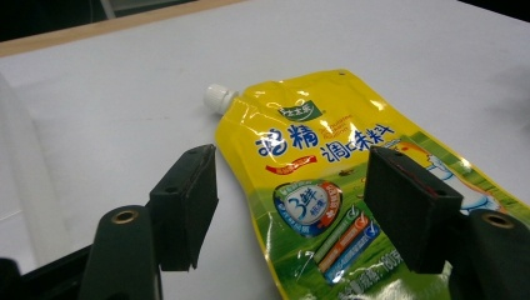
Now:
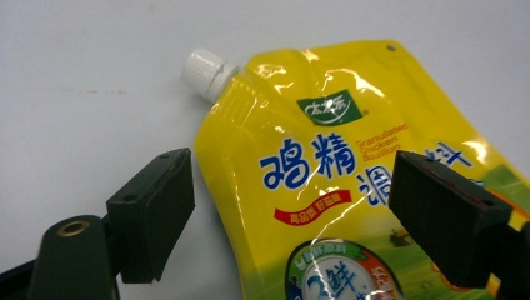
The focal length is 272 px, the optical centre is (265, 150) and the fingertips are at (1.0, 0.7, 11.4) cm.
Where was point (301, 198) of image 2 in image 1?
[283, 161]
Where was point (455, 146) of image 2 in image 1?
[386, 124]
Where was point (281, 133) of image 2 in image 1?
[267, 126]
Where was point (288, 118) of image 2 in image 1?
[271, 118]
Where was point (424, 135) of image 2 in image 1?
[365, 120]
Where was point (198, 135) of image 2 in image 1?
[215, 131]
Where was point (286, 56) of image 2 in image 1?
[269, 85]
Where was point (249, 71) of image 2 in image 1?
[245, 95]
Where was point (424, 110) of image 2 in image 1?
[365, 107]
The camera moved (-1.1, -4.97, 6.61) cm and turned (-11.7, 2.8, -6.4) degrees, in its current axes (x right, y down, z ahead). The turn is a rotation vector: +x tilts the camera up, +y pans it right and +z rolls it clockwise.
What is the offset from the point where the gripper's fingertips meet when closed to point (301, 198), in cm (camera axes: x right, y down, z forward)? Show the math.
Match in image 1: (283, 161)
Lens distortion: small
Without the rotation = (283, 161) rotated by (11.7, -2.8, 6.4) degrees = (272, 106)
Disparity in y = 106 - 198 = -92 px
Pixels from centre = 106 - 150 = -44 px
Depth = (focal length · move down - pixels from centre · move ahead) / disparity = (272 · (-4.97) - (-44) · 6.61) / (-92) = (-1351.84 - (-290.84)) / (-92) = -1061 / (-92) = 11.5 cm
Right of the camera = (x - centre x) · depth / focal length = (301 - 265) · 11.5 / 272 = 1.5 cm
Down from the camera = (y - centre y) · depth / focal length = (198 - 150) · 11.5 / 272 = 2.0 cm
From the fingertips = (right, down, depth) - fingertips = (1.5, 2.0, 11.5) - (1.0, 0.7, 11.4) = (0.5, 1.3, 0.1) cm
Between the fingers? maybe
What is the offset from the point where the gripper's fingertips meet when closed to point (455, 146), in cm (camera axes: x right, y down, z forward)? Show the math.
Match in image 1: (386, 124)
Lens distortion: small
Without the rotation = (386, 124) rotated by (11.7, -2.8, 6.4) degrees = (380, 81)
Disparity in x = 380 - 455 = -75 px
Pixels from centre = 380 - 265 = 115 px
Depth = (focal length · move right - pixels from centre · move ahead) / disparity = (272 · (-1.1) - 115 · 6.61) / (-75) = (-299.2 - 760.15) / (-75) = -1059.35 / (-75) = 14.1 cm
Right of the camera ≈ 10.0 cm
Down from the camera ≈ -0.2 cm
From the fingertips = (right, down, depth) - fingertips = (10.0, -0.2, 14.1) - (1.0, 0.7, 11.4) = (9.0, -0.9, 2.7) cm
Between the fingers? no
